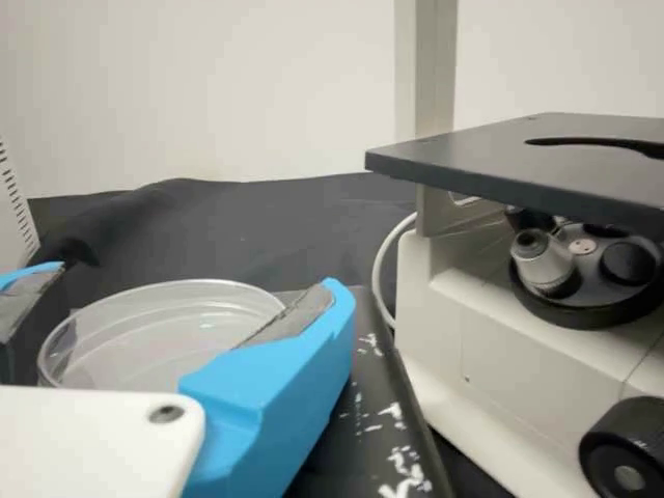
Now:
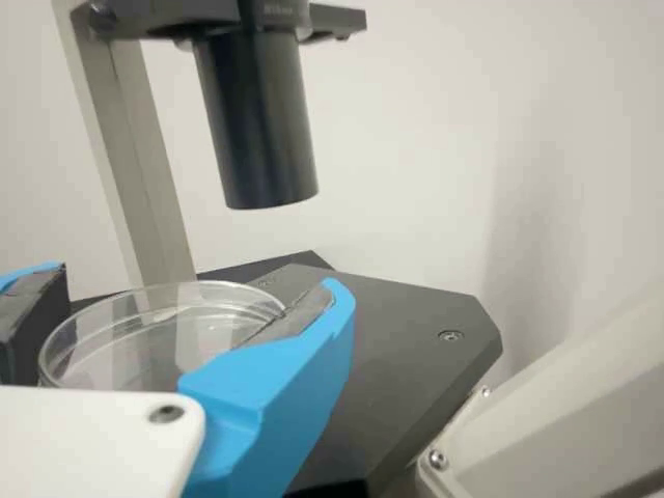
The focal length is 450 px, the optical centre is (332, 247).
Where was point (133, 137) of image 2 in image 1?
out of view
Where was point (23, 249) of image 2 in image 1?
[210, 129]
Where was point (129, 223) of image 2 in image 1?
[417, 35]
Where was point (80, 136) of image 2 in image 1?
[272, 21]
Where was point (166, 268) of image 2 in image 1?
[435, 92]
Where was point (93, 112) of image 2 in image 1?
out of view
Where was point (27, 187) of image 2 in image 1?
[221, 69]
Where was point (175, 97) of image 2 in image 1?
out of view
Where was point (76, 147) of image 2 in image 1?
[267, 33]
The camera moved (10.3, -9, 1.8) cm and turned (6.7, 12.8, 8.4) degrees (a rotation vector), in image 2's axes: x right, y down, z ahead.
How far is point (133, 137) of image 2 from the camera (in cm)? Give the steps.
In image 1: out of view, so can't triangulate
Depth ≈ 29.6 cm
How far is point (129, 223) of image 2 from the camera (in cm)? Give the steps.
In image 1: (417, 35)
Lens distortion: small
Without the rotation = (417, 35) rotated by (-6.7, -12.8, -8.4) degrees = (288, 96)
Parallax in x = 288 - 129 = 159 px
Pixels from centre = 288 - 332 = -44 px
Depth = (focal length × move right - pixels from centre × move ahead) / parallax = (450 × 10.3 - (-44) × 1.8) / 159 = (4635 - (-79.2)) / 159 = 4714.2 / 159 = 29.6 cm
